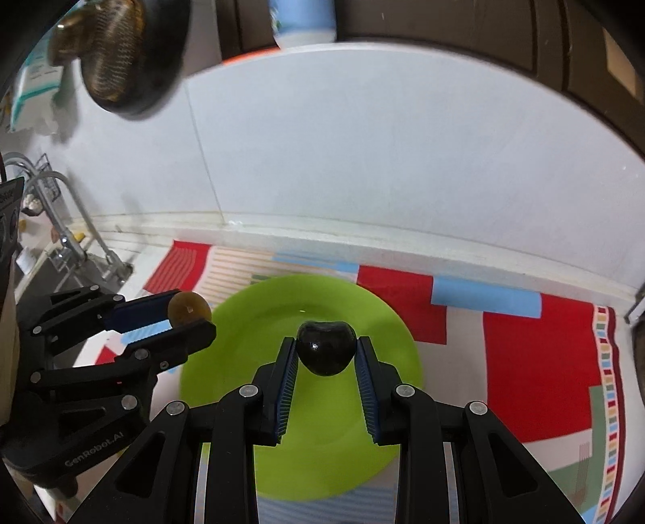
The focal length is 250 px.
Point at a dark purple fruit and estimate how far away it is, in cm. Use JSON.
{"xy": [325, 346], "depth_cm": 10.6}
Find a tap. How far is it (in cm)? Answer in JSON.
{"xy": [117, 268], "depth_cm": 32.5}
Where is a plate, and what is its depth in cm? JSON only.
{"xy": [325, 455], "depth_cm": 15.8}
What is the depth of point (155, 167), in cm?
26.8
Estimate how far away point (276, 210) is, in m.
0.285
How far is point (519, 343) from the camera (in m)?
0.210
